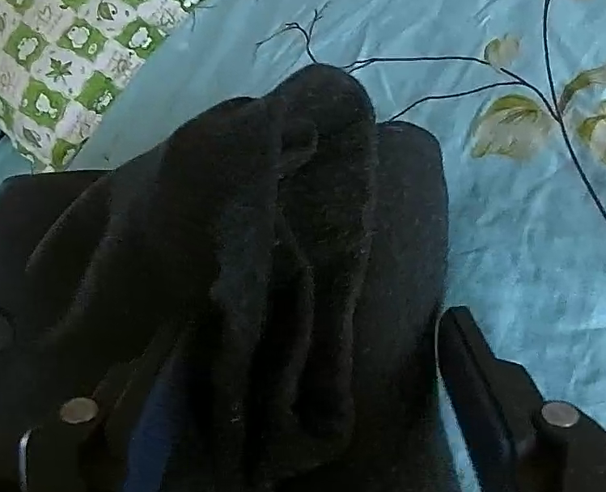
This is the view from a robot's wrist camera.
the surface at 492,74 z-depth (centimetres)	18
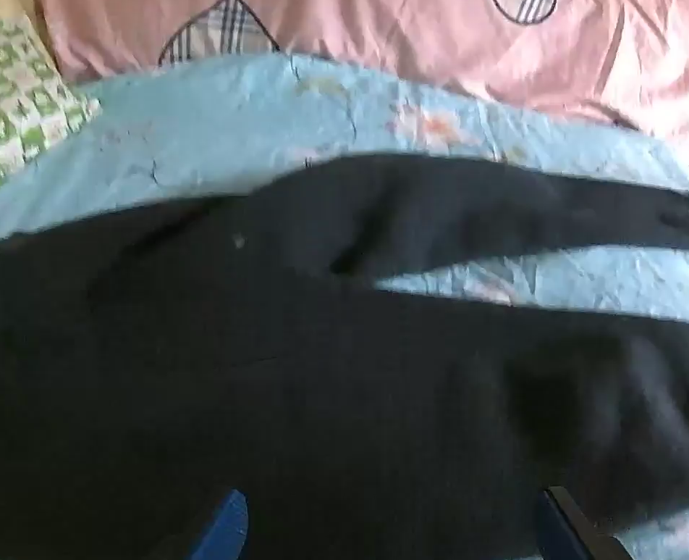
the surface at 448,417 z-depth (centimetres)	20
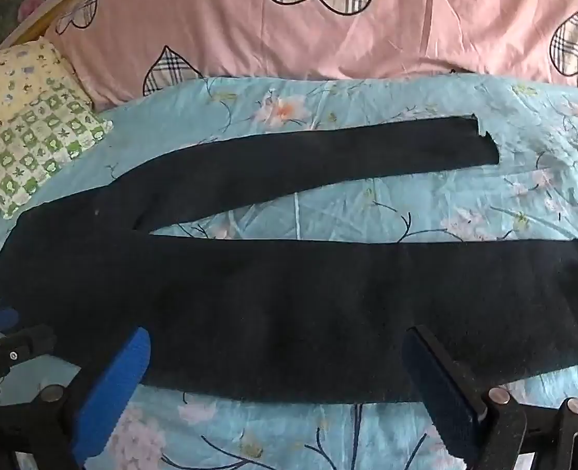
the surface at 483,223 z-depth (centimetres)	25
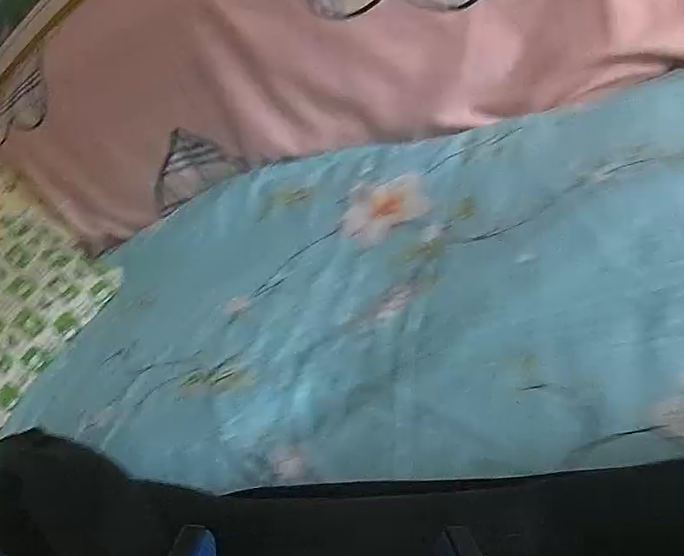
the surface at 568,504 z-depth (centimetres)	17
